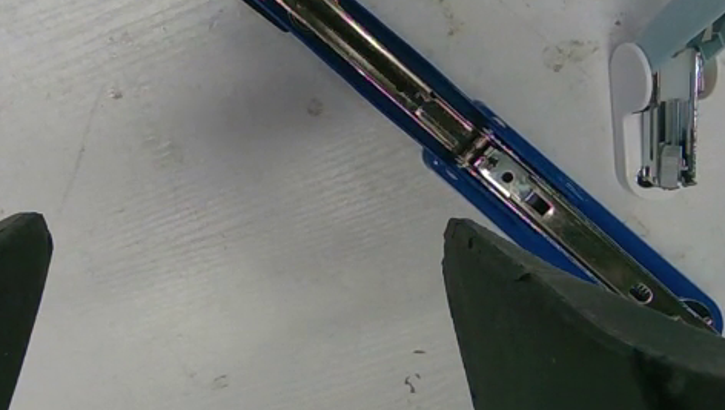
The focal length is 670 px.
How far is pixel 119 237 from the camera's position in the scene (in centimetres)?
26.4

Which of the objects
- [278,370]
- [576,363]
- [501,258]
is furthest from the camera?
[278,370]

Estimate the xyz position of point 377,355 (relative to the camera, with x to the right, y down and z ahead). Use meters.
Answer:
(0.005, 0.065, 0.298)

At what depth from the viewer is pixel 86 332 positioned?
0.275 metres

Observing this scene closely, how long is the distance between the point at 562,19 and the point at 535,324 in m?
0.190

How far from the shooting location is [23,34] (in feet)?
0.766

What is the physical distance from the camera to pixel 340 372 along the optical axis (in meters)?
0.298

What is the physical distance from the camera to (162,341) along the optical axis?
0.281 meters

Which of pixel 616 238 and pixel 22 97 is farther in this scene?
pixel 616 238

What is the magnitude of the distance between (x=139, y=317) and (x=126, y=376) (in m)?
0.030

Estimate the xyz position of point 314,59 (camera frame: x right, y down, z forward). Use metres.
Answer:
(-0.019, -0.056, 0.254)

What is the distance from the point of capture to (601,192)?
28.9 cm

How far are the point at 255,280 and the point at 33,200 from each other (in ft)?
0.318

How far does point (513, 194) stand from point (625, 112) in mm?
58

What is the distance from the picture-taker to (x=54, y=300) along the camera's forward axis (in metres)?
0.268

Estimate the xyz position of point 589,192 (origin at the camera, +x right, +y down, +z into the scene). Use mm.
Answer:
(91, -6, 288)

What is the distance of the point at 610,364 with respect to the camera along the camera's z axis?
8.4cm

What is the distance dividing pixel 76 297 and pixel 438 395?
16.4 cm

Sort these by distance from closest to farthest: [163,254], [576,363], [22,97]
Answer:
1. [576,363]
2. [22,97]
3. [163,254]

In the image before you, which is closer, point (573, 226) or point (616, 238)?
point (573, 226)

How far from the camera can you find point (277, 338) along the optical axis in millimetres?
289

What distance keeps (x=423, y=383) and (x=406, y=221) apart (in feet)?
0.249
